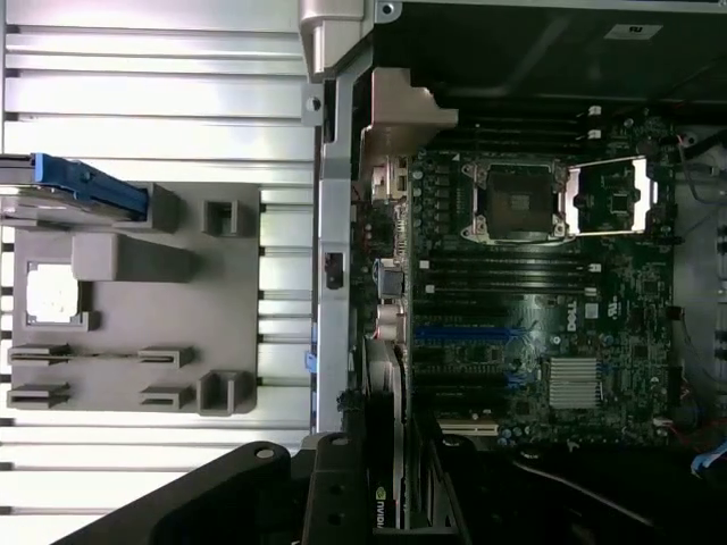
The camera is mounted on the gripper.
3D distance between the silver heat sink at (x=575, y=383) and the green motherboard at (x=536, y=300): 7.9 centimeters
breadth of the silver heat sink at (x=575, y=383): 4.5 centimeters
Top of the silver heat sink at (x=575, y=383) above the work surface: 2.0 centimeters
